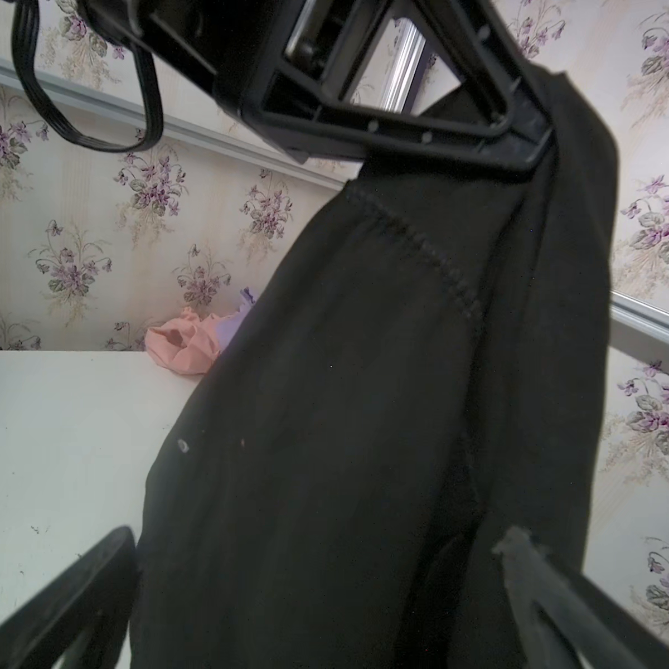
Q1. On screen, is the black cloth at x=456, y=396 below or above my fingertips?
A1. Above

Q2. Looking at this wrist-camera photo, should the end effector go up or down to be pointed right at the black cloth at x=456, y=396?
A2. Up

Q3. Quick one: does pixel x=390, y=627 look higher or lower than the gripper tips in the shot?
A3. Lower

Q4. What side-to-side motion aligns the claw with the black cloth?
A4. Right by 1.5in

